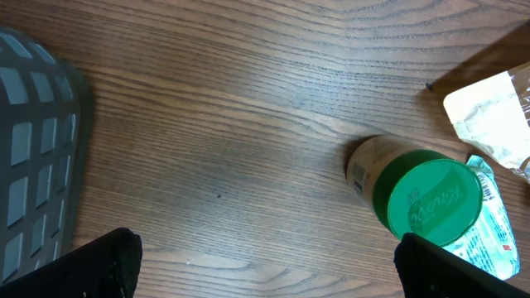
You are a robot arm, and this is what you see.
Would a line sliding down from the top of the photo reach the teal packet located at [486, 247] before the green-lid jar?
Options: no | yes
no
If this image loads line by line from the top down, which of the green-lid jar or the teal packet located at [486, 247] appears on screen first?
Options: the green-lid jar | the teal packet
the green-lid jar
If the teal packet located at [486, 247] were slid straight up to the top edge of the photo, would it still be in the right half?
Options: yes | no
yes
